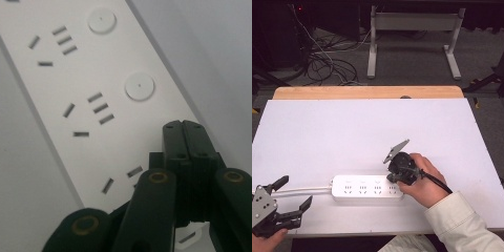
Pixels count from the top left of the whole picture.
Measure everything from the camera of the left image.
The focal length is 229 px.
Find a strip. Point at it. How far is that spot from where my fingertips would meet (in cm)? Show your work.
Where the fingertips would meet: pixel (174, 139), depth ≈ 11.2 cm
Strip: pixel (86, 89), depth ≈ 11.4 cm
Forward = object depth - fingertip depth = 11.4 - 11.2 = 0.2 cm
Right of the fingertips ≈ -4.4 cm
Down from the fingertips ≈ -2.5 cm
Distance = √(forward² + right² + down²) = √(0.2² + (-4.4)² + (-2.5)²) = 5.1 cm
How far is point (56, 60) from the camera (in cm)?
11.7
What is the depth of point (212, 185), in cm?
7.1
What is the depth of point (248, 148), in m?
0.140
